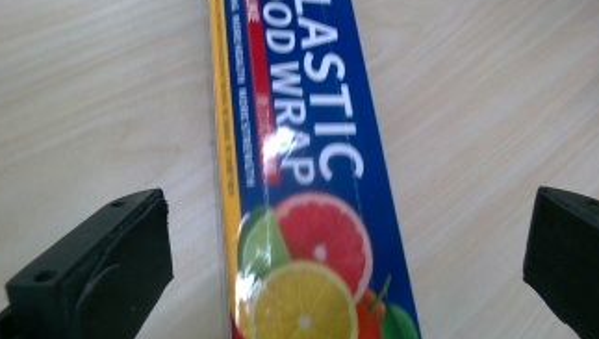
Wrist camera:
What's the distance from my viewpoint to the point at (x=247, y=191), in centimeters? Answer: Approximately 11.2 cm
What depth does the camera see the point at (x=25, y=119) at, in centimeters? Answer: Approximately 16.1 cm
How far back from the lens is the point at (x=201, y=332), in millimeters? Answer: Approximately 147 mm
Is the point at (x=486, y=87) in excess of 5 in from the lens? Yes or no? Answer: Yes
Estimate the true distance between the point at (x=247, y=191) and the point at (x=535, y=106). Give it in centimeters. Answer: Approximately 18.0 cm
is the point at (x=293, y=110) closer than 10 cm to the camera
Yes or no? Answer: No
